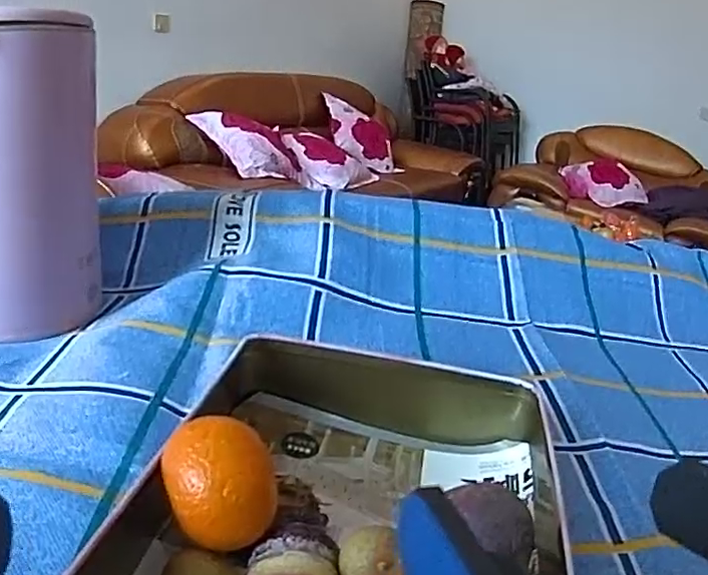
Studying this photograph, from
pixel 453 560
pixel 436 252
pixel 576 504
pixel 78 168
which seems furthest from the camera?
pixel 436 252

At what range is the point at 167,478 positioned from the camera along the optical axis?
7.33 inches

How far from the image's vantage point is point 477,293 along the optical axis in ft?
1.617

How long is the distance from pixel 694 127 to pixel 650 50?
0.592 m

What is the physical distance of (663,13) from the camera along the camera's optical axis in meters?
3.613

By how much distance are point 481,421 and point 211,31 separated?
298.4cm

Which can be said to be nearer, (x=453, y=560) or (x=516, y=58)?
(x=453, y=560)

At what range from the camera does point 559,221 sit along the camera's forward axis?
21.91 inches

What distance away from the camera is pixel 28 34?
0.301 meters

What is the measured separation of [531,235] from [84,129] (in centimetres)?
38.0

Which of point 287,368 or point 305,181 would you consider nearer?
point 287,368

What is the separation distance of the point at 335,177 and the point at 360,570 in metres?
2.528

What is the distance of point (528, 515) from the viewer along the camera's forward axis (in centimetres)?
20.9

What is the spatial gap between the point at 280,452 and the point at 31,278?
19.9cm

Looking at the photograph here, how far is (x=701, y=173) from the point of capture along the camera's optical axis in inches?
137.02

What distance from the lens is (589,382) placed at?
0.398m

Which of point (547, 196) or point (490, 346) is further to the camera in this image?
point (547, 196)

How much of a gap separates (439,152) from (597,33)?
1.596 meters

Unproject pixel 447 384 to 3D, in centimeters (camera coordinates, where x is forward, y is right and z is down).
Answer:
(29.9, 4.7, 4.6)

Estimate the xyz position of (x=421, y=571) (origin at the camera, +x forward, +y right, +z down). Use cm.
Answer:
(10.4, 1.5, 5.1)

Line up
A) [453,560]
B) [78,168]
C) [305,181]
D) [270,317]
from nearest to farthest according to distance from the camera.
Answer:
1. [453,560]
2. [78,168]
3. [270,317]
4. [305,181]

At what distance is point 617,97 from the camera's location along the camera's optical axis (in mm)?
3920

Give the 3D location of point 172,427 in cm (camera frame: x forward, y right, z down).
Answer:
(29.1, -8.9, 7.0)
